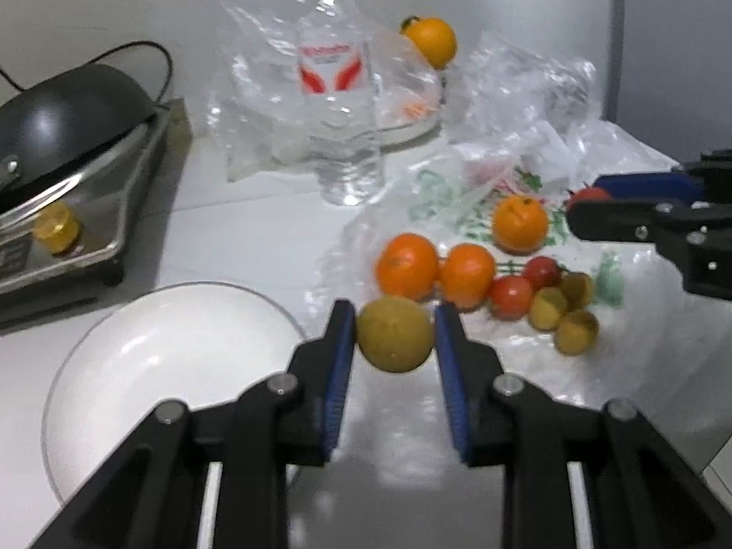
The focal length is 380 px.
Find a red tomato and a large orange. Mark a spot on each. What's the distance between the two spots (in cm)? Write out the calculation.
Red tomato: at (512, 295), depth ≈ 21.6 cm
Large orange: at (406, 269), depth ≈ 22.4 cm
Gap in the image plane ≈ 6.6 cm
Depth gap = 22.4 − 21.6 = 0.8 cm
Distance = √(gap in the image plane² + depth gap²) = √(6.6² + 0.8²) = 6.6 cm
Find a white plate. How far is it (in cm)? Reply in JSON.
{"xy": [197, 344], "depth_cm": 20.9}
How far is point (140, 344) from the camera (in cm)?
20.0
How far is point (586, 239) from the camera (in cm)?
14.9
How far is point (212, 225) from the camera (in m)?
0.345
